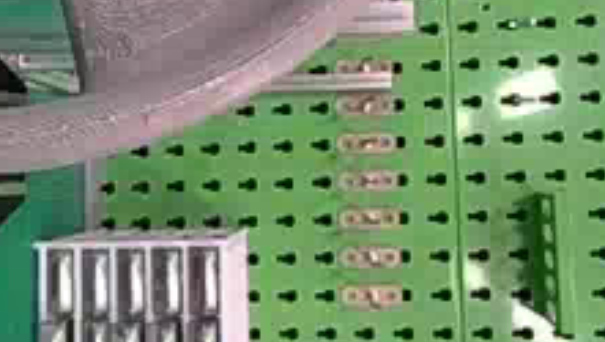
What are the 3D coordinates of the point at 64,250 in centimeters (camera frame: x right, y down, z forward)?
(-27.1, 9.0, 65.9)

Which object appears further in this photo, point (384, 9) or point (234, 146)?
point (234, 146)

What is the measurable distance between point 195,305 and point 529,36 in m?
0.541

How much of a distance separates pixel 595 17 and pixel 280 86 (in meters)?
0.417

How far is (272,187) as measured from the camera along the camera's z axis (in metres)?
0.799

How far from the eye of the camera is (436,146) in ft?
2.605

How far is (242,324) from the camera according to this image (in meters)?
0.753

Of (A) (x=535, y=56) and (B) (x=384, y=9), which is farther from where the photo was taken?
(A) (x=535, y=56)

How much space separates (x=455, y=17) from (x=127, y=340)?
1.874 feet

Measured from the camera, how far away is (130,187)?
2.657 ft

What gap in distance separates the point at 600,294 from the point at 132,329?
58.1cm

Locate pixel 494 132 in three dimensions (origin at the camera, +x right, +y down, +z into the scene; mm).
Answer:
(247, -51, 784)

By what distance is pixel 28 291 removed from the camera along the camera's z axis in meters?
0.655

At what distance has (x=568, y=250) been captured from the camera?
70.9cm

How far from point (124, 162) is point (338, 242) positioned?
0.312 metres

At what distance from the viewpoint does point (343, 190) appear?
793 millimetres

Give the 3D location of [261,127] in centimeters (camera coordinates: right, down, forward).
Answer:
(-5.7, -6.0, 80.2)

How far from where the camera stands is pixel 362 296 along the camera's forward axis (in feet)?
2.586

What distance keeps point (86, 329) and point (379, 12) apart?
0.491 meters

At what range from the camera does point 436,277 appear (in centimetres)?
78.6
